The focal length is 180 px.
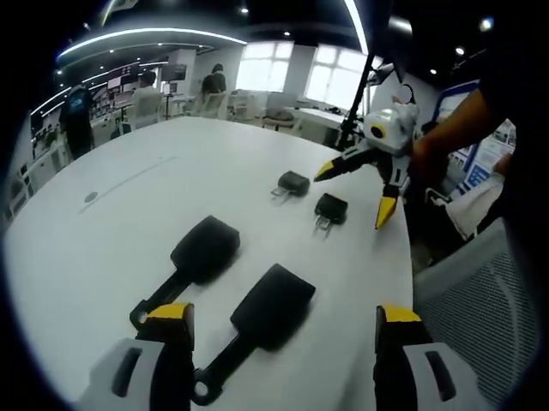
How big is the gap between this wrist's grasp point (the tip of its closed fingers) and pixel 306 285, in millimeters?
48

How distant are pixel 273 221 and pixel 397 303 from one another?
0.213 metres

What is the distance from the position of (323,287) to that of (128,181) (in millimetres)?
421

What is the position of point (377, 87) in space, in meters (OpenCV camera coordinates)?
(1.892, -2.608, 2.515)

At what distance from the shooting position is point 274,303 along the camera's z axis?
14.1 cm

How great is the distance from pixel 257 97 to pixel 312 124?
6.960 feet

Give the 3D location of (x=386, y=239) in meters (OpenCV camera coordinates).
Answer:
(0.183, 0.036, 0.280)

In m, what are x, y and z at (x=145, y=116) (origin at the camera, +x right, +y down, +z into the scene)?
(-1.779, -1.339, 1.555)

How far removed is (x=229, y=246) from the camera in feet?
0.627

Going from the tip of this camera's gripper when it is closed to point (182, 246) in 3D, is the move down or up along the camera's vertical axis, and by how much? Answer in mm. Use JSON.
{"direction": "up", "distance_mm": 29}

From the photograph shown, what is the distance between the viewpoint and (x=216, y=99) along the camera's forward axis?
6.822 feet

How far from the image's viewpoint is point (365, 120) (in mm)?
237

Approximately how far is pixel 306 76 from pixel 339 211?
13.714 feet

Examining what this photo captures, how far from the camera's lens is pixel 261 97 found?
3221 millimetres

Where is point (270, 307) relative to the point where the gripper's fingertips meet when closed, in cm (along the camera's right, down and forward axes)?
(-1.3, 1.6, 2.3)

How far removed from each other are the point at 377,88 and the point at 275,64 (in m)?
2.336

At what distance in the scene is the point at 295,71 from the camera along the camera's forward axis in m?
3.048

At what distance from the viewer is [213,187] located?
12.17 inches

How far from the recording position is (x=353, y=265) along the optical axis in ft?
0.738

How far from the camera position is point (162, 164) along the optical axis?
1.143 ft

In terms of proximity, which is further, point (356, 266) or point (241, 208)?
point (241, 208)

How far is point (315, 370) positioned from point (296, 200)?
0.261 meters

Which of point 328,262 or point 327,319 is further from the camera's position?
point 328,262

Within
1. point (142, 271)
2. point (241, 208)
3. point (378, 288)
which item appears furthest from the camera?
point (241, 208)

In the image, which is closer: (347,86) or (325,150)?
(325,150)

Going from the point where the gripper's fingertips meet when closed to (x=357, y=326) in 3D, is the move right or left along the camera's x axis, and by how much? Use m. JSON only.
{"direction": "right", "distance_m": 0.077}

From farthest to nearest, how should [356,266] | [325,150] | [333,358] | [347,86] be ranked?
1. [347,86]
2. [325,150]
3. [356,266]
4. [333,358]
